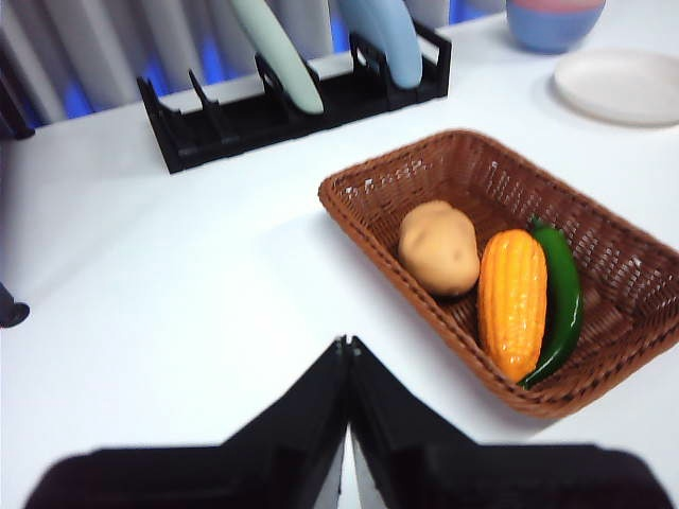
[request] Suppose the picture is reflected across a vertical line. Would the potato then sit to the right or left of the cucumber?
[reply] Right.
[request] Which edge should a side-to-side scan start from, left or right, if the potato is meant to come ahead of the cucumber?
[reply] Left.
